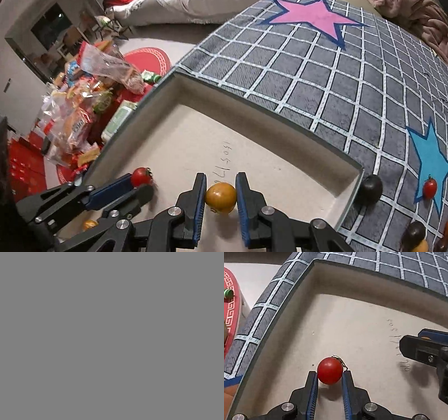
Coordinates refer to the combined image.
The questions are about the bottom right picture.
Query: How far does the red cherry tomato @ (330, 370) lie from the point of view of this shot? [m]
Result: That's 0.118 meters.
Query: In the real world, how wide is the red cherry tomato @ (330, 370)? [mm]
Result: Roughly 24 millimeters.
